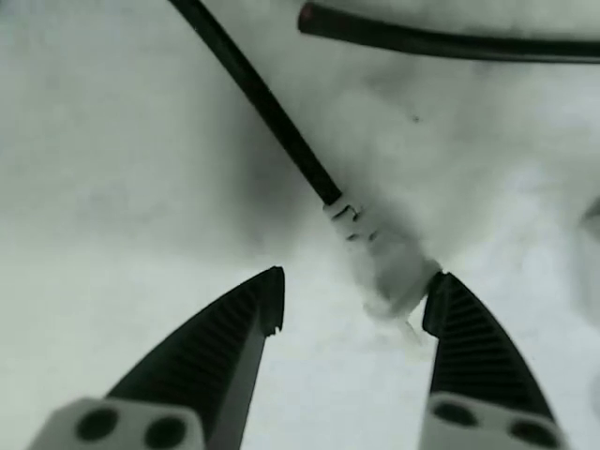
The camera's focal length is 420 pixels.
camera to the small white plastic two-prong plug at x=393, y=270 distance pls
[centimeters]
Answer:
13.0
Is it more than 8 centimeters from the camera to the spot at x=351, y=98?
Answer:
yes
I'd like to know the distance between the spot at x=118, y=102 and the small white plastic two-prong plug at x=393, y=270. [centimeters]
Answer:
8.9
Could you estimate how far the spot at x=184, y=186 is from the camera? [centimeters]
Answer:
11.7
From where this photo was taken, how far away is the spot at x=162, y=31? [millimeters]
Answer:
101
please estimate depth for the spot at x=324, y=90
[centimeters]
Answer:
10.9
